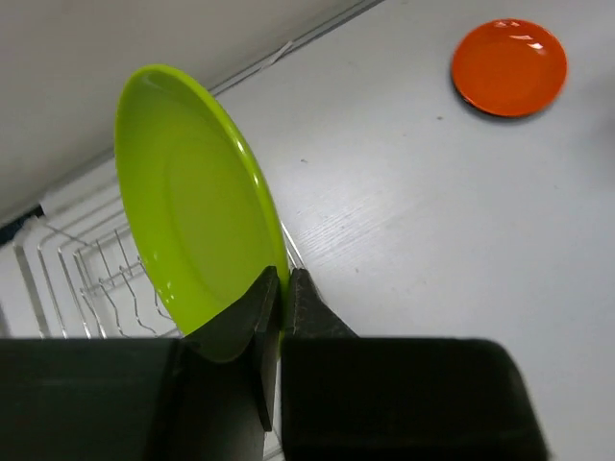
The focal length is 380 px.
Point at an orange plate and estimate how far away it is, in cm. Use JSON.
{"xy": [509, 62], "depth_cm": 54.2}
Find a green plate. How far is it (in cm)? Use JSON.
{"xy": [204, 221], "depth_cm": 20.8}
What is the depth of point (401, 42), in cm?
57.3
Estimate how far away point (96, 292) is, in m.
0.545
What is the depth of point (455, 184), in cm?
52.0
